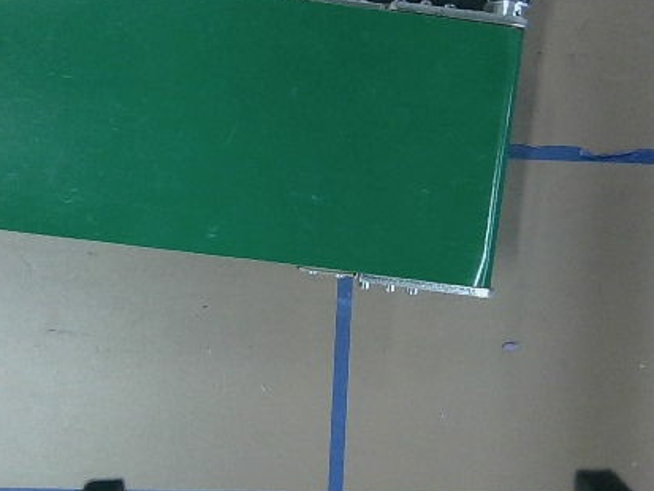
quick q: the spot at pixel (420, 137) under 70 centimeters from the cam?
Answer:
Yes.
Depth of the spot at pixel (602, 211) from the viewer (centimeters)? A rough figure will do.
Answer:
50
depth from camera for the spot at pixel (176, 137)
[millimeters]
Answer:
407
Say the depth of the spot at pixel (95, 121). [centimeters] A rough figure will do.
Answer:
40
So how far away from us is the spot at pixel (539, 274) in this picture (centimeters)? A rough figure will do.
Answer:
51
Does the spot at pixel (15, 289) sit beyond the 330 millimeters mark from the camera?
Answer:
Yes.
